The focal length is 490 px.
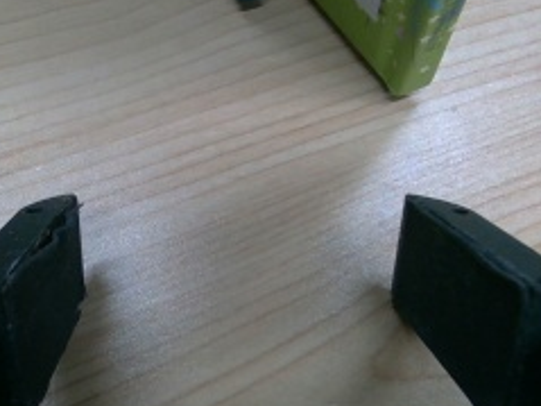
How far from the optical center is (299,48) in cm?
14.4

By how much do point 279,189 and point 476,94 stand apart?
2.47 inches

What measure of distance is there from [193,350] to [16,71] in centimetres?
9.2

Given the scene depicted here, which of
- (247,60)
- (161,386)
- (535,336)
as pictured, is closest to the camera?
(535,336)

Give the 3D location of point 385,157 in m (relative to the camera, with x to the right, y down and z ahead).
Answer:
(0.028, -0.011, 0.127)

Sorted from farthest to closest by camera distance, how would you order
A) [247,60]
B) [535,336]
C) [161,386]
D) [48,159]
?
[247,60]
[48,159]
[161,386]
[535,336]

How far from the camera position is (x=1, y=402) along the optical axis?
0.062 m

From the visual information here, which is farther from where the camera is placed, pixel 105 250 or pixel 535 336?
pixel 105 250

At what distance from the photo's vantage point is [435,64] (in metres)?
0.130

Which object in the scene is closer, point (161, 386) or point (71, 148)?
point (161, 386)

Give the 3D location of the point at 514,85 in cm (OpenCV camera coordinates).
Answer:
(6.5, -3.2, 14.5)

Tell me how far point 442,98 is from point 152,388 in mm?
104

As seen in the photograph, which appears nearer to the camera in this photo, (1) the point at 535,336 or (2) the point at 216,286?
(1) the point at 535,336

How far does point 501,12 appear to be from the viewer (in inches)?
6.30

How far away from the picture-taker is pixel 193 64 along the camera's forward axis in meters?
0.136

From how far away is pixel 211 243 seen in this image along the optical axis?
11.0 cm

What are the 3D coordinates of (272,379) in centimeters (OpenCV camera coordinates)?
(0.0, 3.4, 9.7)

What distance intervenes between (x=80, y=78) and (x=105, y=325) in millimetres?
70

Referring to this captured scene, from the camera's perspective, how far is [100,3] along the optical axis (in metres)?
0.145

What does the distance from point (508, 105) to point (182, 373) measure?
109 mm

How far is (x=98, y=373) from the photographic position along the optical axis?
9.3 cm

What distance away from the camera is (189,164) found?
119 millimetres
